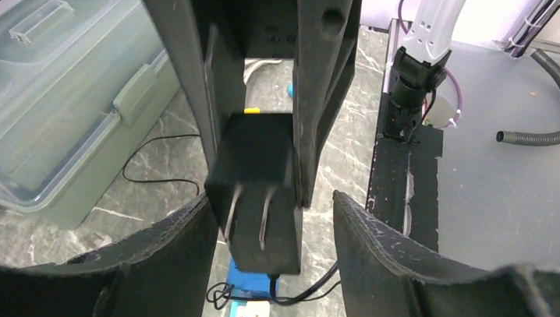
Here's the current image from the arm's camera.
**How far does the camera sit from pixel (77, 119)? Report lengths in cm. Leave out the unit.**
45.0

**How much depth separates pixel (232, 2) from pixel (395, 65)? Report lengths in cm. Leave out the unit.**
44.0

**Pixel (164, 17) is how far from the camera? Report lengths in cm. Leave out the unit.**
11.9

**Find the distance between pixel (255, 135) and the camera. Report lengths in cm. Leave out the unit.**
13.6

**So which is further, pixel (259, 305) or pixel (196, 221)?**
pixel (259, 305)

